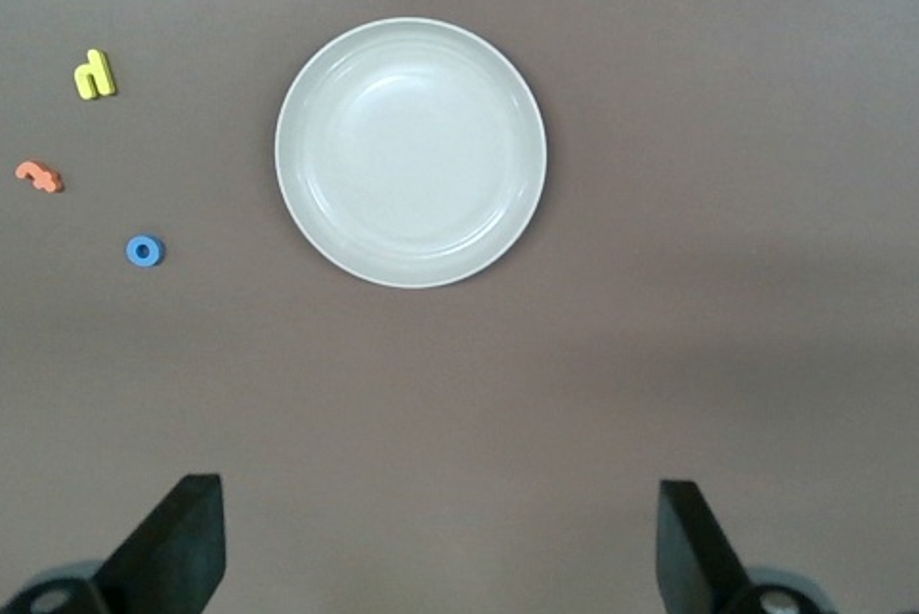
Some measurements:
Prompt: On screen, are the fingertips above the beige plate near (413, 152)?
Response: no

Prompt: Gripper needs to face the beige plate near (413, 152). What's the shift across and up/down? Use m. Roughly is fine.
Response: left 0.05, up 0.07

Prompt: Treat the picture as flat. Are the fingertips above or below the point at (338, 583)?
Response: above

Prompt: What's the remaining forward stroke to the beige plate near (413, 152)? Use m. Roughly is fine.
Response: 0.41

